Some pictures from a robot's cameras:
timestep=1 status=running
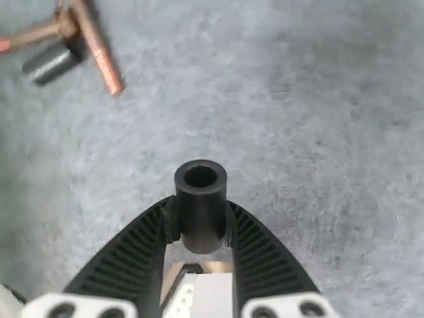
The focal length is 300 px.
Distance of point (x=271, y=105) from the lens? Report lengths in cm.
21.8

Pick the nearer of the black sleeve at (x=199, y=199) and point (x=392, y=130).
black sleeve at (x=199, y=199)

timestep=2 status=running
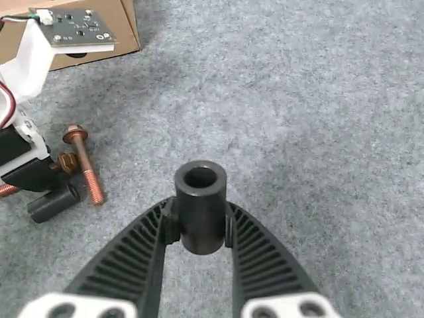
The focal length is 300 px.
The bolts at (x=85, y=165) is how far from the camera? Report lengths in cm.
24.8

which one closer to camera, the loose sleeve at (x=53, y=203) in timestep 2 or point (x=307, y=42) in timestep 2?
loose sleeve at (x=53, y=203) in timestep 2

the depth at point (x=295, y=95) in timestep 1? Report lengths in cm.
21.6

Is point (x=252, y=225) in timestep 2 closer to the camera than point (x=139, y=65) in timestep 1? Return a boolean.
true

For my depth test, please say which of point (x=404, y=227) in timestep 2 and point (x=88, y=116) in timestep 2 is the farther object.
point (x=88, y=116) in timestep 2

